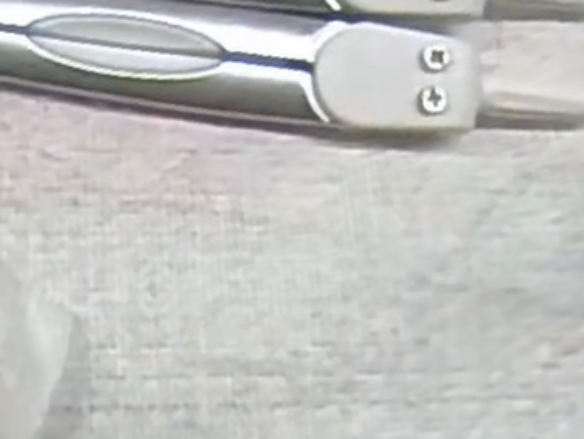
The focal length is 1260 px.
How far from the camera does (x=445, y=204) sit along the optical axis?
0.186m

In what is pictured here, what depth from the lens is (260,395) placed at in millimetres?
174

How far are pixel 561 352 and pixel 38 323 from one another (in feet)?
0.257

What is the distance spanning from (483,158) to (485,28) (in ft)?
0.063

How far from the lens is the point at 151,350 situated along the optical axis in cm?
17.1

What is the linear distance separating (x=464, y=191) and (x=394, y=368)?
28mm

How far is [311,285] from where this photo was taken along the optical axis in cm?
17.8

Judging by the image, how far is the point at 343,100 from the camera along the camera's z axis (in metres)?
0.177

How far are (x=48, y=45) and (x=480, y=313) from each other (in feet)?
0.239

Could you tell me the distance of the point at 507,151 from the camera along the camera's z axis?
190 millimetres

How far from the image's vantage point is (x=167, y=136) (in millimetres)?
179

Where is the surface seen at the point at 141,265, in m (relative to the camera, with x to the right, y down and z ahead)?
(-0.021, 0.006, 0.173)

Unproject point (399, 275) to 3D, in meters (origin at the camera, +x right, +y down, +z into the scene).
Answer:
(0.015, 0.008, 0.182)

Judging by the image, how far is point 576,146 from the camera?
19.1cm

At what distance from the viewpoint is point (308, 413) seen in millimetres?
176

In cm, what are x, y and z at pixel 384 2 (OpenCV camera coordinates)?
(1.3, -3.0, 17.7)
